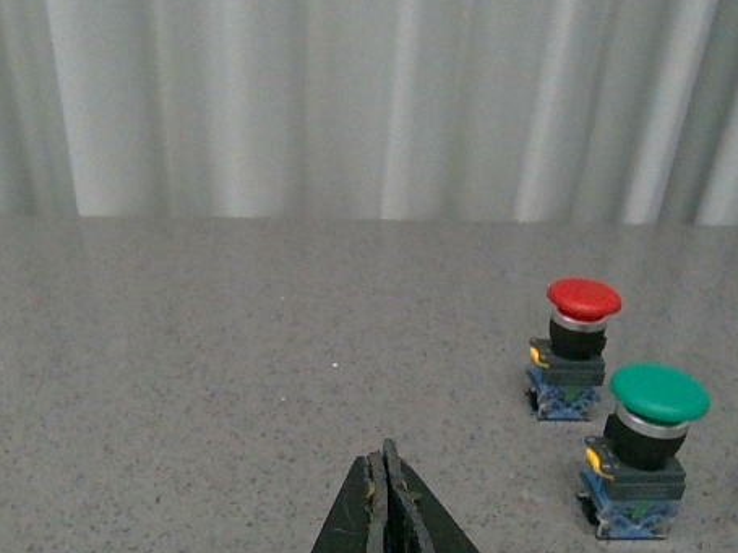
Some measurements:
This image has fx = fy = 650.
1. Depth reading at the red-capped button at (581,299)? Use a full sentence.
The depth of the red-capped button at (581,299) is 34.1 cm.
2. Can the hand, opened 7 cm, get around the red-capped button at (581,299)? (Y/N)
Y
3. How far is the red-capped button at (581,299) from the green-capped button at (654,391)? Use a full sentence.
The red-capped button at (581,299) and the green-capped button at (654,391) are 8.6 cm apart.
